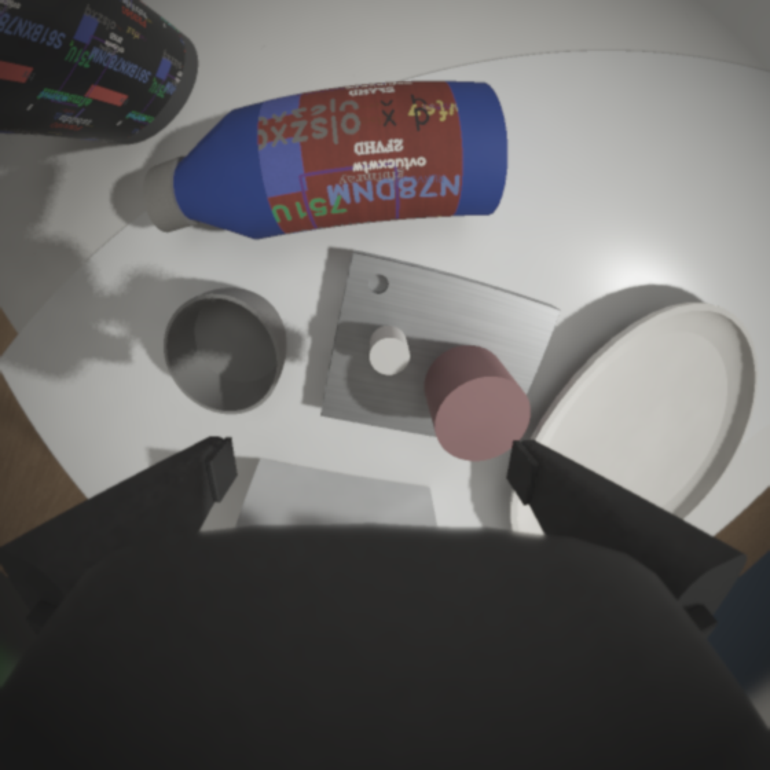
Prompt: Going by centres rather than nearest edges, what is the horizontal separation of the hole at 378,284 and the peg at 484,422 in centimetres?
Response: About 7 centimeters.

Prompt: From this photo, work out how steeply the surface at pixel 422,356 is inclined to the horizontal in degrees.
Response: About 0 deg.

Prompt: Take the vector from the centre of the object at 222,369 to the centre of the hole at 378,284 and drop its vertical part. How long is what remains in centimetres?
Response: About 7 centimeters.

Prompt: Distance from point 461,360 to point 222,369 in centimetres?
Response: About 12 centimeters.

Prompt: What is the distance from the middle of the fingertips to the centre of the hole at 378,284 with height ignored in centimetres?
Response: About 4 centimeters.

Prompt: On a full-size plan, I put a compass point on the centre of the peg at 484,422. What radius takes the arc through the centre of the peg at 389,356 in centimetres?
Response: About 4 centimeters.

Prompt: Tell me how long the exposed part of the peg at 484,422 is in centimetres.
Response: About 3 centimeters.

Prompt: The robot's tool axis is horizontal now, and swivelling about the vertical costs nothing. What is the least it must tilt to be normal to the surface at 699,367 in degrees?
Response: About 90 deg.

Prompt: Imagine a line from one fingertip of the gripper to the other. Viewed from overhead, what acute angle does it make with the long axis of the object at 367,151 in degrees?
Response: About 7 deg.

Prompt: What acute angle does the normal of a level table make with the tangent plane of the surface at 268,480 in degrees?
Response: About 0 deg.

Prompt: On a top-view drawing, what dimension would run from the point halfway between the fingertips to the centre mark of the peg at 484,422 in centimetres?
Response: About 5 centimeters.

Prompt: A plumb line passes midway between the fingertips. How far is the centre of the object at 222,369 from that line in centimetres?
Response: About 7 centimeters.

